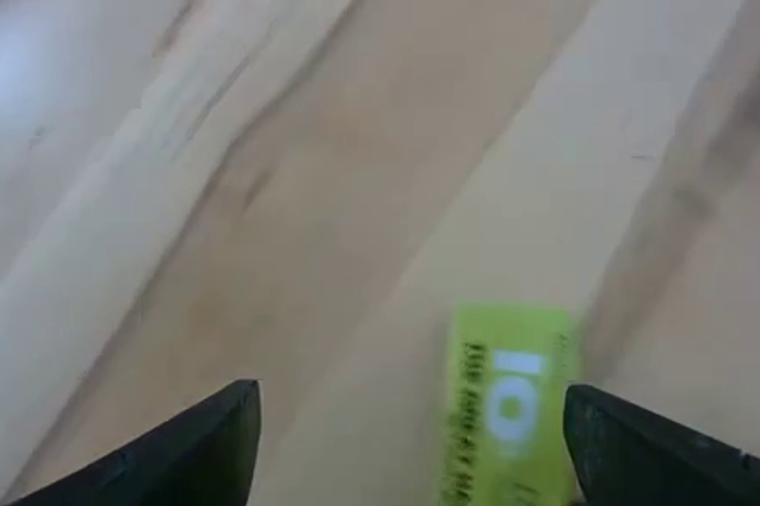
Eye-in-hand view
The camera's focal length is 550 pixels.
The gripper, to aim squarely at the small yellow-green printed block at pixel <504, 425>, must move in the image down.
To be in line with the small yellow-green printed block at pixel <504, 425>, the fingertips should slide 23 millimetres to the right.
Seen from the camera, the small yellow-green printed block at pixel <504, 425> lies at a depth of 131 millimetres.
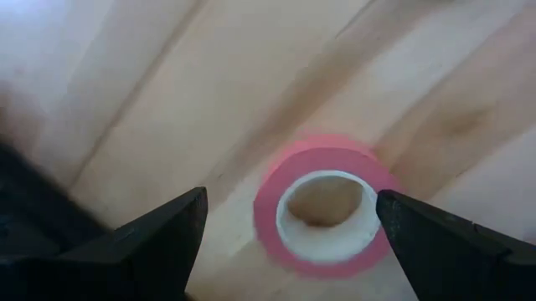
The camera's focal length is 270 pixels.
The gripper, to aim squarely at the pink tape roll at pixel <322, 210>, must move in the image down.
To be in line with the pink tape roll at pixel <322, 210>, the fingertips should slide 18 millimetres to the right.
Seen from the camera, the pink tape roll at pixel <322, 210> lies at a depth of 144 millimetres.
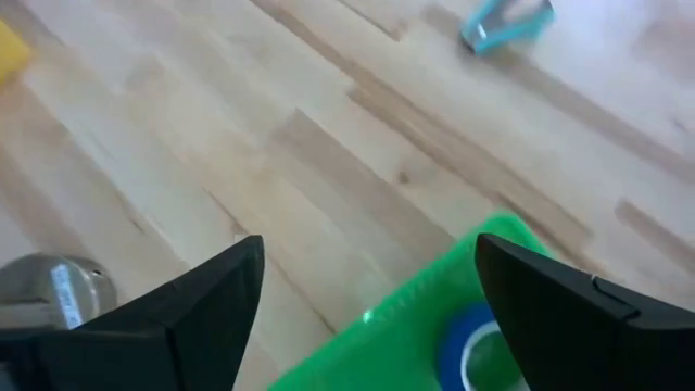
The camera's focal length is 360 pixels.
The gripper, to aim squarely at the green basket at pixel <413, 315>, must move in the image down.
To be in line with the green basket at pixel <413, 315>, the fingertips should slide 31 millimetres to the right.
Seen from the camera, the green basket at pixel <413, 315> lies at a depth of 221 millimetres.
